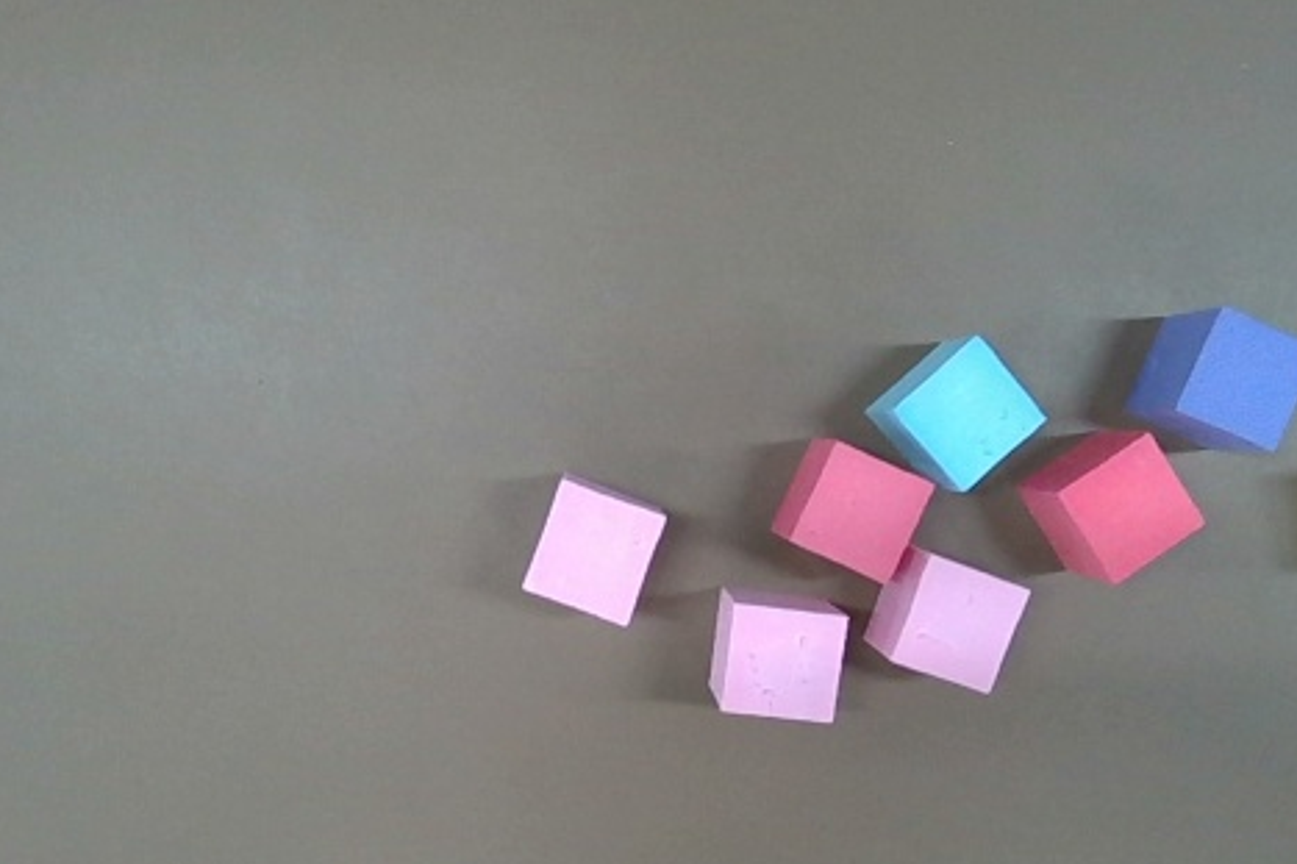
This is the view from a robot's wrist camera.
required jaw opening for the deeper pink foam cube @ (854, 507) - 73 millimetres
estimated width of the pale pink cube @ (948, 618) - 73 millimetres
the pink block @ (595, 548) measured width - 59 millimetres
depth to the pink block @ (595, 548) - 573 millimetres
